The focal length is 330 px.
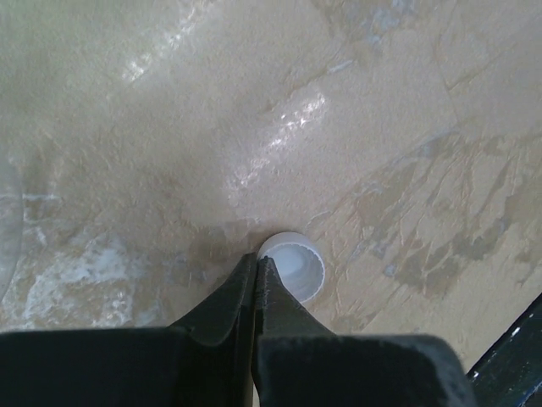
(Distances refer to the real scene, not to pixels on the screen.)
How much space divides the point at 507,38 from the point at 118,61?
185mm

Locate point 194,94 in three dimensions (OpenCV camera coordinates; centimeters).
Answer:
(-3.2, -4.4, 12.9)

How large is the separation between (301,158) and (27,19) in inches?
4.32

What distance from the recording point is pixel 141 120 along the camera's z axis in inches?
4.95

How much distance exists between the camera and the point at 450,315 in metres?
0.213

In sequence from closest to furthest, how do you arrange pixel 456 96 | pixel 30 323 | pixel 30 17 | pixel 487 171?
pixel 30 17 < pixel 30 323 < pixel 456 96 < pixel 487 171

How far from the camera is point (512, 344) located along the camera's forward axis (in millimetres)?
239

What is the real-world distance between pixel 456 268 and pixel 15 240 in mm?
226

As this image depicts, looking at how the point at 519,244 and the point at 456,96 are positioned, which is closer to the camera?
the point at 456,96

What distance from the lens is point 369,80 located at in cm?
15.0

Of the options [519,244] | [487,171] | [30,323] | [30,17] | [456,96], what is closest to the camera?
[30,17]

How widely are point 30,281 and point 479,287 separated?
247 millimetres

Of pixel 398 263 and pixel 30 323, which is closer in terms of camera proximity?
pixel 30 323

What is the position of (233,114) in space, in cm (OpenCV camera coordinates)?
(-1.8, -3.7, 13.6)

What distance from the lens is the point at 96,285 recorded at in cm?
13.8

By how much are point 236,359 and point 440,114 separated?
0.504 ft

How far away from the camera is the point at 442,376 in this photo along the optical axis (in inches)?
1.21

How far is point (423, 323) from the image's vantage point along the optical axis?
0.207 m

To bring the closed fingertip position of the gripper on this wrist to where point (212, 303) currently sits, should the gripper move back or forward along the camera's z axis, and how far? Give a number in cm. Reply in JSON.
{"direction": "back", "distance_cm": 5.9}

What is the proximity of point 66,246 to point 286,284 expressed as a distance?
95 millimetres

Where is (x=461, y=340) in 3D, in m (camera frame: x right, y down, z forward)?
(0.127, 0.092, 0.224)

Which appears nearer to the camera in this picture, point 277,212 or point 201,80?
point 201,80

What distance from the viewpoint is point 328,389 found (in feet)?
0.099

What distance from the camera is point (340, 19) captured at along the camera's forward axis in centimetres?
13.8

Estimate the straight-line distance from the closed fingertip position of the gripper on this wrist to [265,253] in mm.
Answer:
4

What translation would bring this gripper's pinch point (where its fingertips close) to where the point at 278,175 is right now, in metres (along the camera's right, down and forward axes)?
(0.009, -0.038, 0.001)

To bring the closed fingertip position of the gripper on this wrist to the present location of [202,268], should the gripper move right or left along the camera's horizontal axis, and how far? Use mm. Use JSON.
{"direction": "left", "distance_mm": 25}
